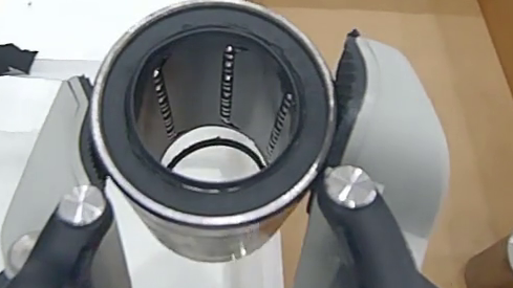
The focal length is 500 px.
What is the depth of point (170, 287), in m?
0.285
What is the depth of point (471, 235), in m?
0.309
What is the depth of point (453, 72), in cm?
37.8
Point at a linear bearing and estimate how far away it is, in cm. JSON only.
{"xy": [207, 216], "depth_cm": 9.9}
